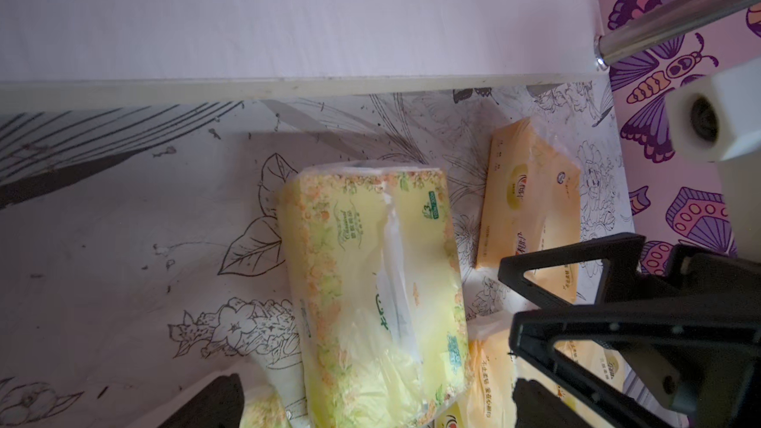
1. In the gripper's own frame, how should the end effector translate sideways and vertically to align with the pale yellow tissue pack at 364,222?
0.3 in left; 1.3 in up
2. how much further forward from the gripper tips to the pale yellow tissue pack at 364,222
2.2 in
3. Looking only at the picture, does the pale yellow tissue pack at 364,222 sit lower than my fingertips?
No
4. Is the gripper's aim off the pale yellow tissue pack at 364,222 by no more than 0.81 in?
No
